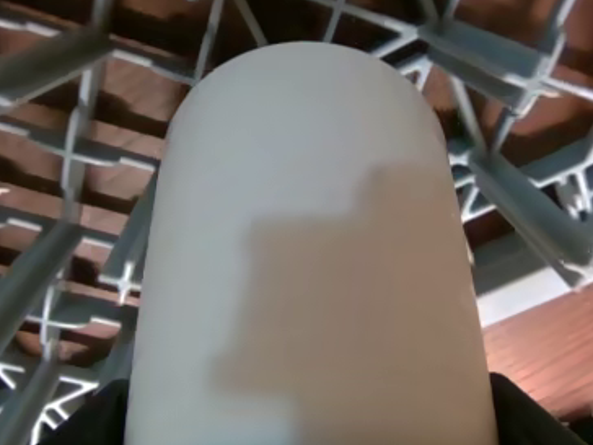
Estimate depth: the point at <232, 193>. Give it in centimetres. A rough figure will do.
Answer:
about 9 centimetres
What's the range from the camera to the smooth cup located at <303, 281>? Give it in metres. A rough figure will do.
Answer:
about 0.08 metres
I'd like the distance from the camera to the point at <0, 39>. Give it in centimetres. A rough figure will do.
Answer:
about 19 centimetres
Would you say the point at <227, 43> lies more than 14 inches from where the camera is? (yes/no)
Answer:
no
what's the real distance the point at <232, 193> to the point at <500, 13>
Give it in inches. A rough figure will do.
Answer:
about 6 inches
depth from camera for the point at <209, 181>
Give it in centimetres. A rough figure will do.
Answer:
about 10 centimetres
